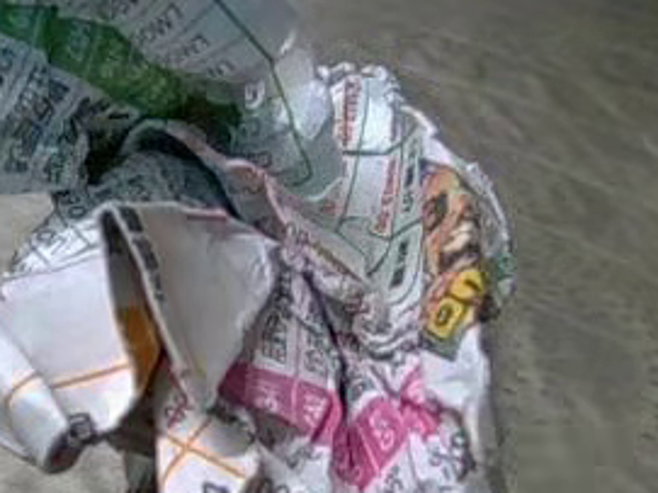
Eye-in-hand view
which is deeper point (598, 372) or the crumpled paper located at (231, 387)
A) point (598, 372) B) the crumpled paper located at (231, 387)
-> A
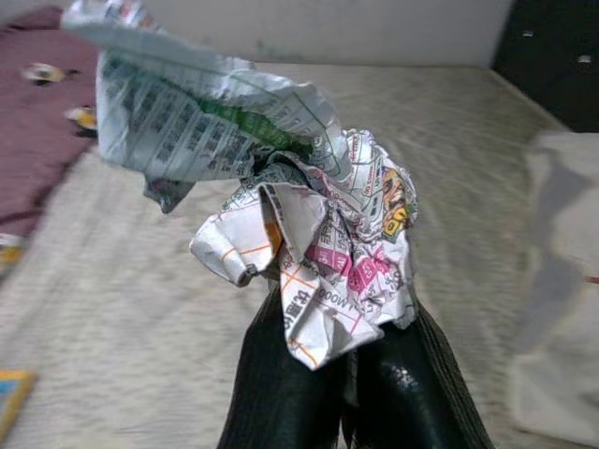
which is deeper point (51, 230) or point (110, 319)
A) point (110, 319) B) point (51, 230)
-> B
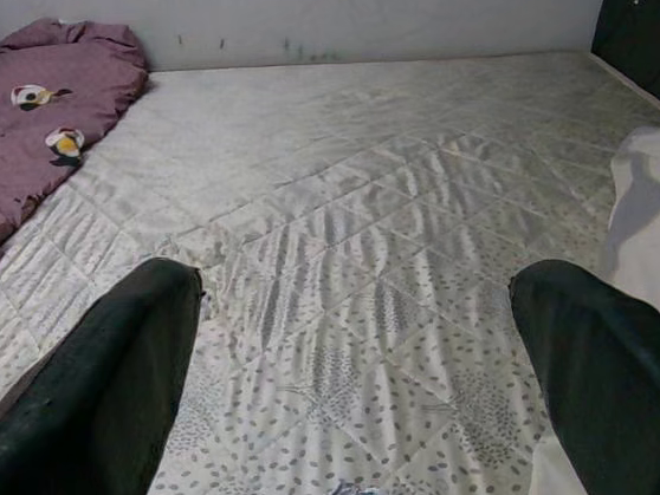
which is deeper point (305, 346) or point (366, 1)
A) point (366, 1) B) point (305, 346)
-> A
